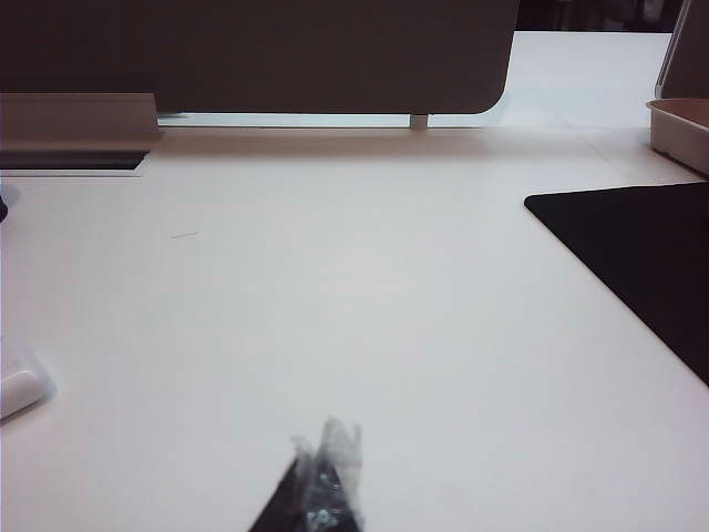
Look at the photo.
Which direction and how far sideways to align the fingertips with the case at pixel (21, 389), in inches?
6.7 inches to the left.
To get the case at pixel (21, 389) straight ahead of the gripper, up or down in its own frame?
Down.
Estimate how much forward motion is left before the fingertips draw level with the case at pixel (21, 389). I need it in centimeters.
12.4 centimeters.
